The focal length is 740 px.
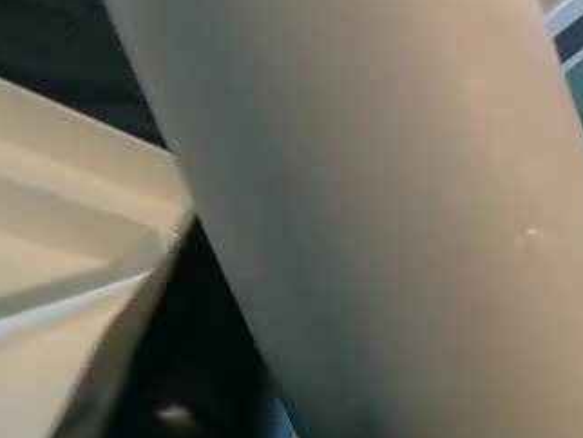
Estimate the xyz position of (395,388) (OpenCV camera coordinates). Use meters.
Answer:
(0.008, 0.013, 0.058)

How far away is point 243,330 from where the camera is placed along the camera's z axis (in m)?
0.06

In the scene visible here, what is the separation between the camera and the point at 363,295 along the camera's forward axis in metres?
0.06

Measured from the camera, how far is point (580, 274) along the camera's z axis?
5.5 centimetres

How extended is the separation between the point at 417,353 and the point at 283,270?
12 mm

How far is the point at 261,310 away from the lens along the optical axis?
0.201 feet

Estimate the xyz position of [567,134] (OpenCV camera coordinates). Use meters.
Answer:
(0.022, -0.007, 0.057)

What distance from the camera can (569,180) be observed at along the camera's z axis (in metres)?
0.06

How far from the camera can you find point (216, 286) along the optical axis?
66 mm

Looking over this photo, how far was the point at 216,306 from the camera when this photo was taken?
0.212ft

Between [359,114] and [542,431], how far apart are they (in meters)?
0.03

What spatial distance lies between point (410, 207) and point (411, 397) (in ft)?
0.05

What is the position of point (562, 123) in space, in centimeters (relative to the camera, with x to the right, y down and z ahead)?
(2.2, -0.8, 5.6)

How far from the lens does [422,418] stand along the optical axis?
5.8cm

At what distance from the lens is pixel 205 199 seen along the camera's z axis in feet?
0.20
